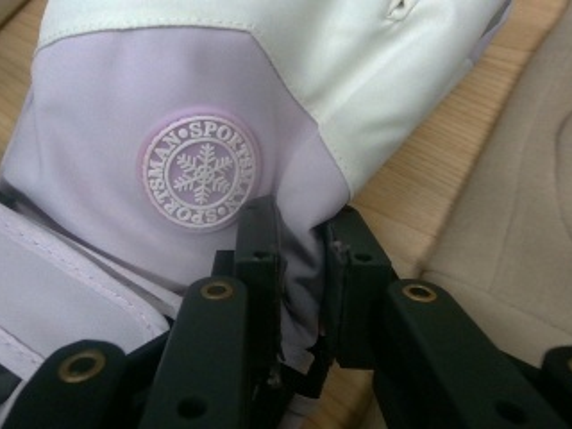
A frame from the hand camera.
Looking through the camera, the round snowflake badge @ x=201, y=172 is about 87 mm away.
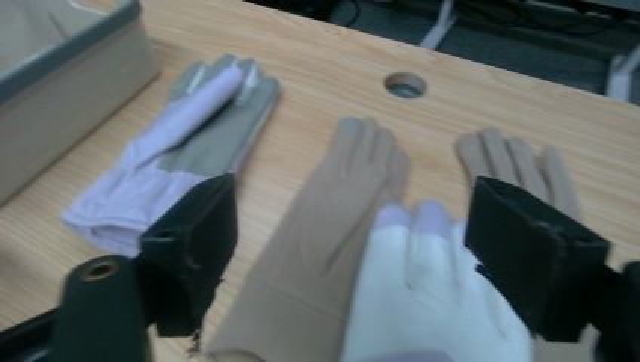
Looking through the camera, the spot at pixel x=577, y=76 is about 1397 mm away.
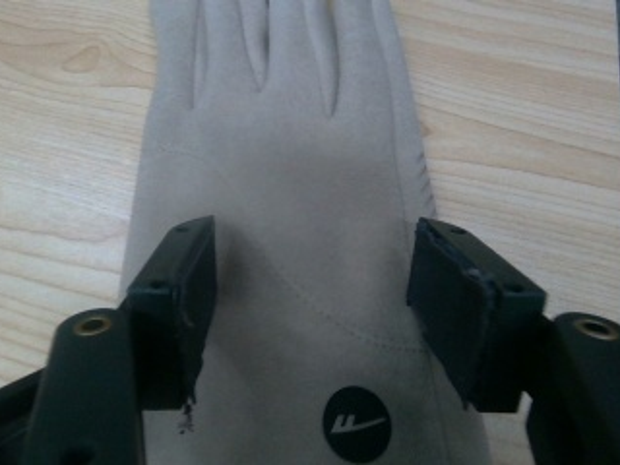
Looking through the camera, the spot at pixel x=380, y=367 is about 85 mm away.
